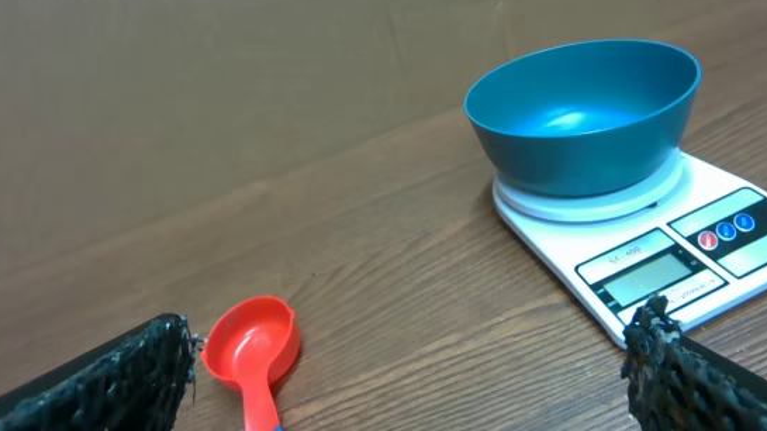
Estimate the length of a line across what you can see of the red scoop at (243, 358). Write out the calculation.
Physical size: about 6.3 cm
Opposite edges: (204, 348), (289, 371)
Size in pixels = sqrt((289 - 204)^2 + (371 - 348)^2) = 88 px
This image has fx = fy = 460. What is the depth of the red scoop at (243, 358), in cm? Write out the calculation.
Depth = focal length * physical size / size in pixels = 460 * 6.3 / 88 = 32.9 cm
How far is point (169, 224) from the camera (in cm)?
56.5
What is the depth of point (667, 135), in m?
0.293
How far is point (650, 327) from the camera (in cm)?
9.0
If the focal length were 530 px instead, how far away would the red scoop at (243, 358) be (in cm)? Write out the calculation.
Depth = focal length * physical size / size in pixels = 530 * 6.3 / 88 = 37.9 cm
